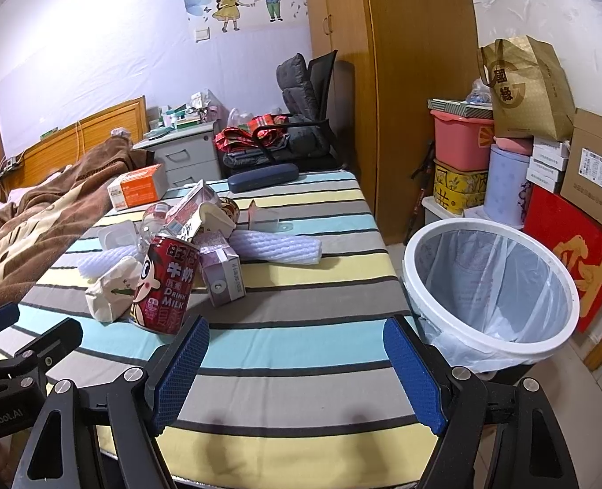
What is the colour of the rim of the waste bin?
The rim of the waste bin is white.
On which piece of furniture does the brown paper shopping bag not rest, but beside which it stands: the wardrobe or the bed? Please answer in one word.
Wardrobe
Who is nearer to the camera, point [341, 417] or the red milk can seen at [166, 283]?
point [341, 417]
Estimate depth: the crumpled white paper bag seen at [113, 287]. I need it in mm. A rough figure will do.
253 millimeters
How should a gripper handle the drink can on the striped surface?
It should grasp the can around its sides with gentle, even pressure to avoid denting it.
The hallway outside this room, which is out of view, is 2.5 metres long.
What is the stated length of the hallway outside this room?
2.5 metres
